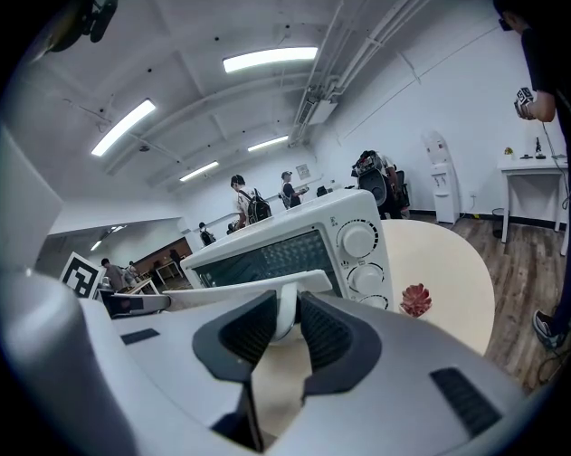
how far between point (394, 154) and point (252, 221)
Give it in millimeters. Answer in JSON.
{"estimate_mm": 2738}

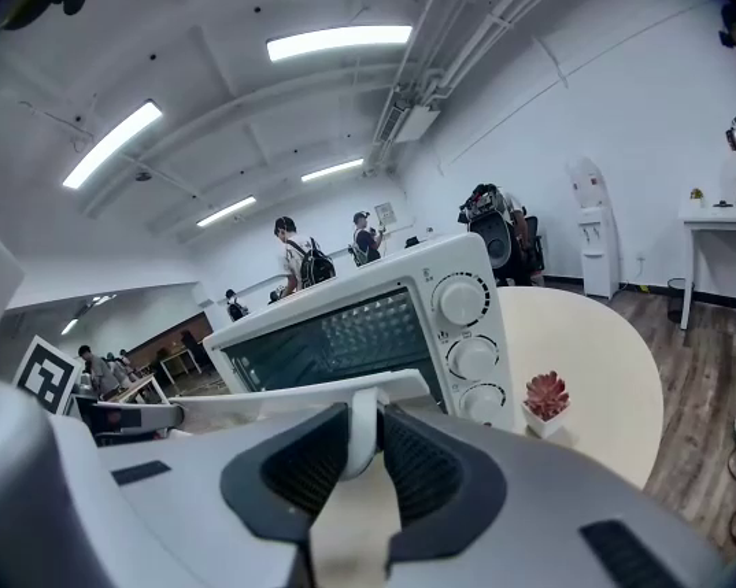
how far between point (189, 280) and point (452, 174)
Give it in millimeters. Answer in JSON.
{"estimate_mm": 5922}

